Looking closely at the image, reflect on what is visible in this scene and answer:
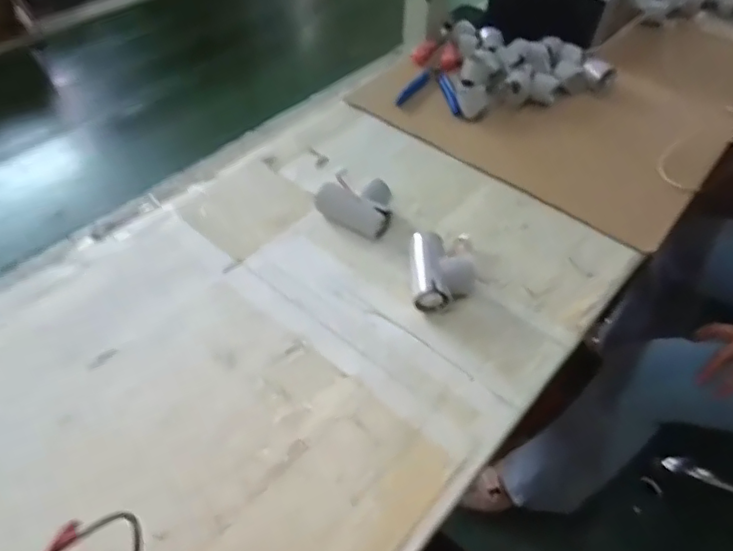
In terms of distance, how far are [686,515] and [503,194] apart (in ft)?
2.886

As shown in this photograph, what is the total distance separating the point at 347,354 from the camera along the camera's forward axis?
1.590ft

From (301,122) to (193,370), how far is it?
0.353 metres

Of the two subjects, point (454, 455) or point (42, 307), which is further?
point (42, 307)

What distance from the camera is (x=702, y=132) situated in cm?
69.9

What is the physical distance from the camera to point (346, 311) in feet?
1.695

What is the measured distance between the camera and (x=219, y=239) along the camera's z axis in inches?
22.30

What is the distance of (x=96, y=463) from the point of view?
425mm

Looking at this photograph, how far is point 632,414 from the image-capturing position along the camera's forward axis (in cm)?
85.0

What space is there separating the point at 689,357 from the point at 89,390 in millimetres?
735

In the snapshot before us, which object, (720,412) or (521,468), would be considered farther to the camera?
(521,468)

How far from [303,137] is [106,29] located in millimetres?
487

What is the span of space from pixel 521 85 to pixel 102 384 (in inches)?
23.26

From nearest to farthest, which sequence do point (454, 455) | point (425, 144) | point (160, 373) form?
1. point (454, 455)
2. point (160, 373)
3. point (425, 144)

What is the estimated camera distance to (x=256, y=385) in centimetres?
46.5

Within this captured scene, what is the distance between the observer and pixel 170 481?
1.352ft

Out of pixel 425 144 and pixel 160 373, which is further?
pixel 425 144

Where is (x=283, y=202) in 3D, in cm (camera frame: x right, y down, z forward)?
(-8.7, -7.7, 60.0)

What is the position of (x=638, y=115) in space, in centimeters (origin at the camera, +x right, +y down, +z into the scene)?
(35.0, -20.6, 72.2)

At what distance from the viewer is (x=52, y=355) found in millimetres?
481

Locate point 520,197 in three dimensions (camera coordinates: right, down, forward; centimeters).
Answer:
(17.0, -8.6, 62.0)

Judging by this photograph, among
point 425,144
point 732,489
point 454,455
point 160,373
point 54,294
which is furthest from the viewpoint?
point 732,489

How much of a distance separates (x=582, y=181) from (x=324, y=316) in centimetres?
35.8
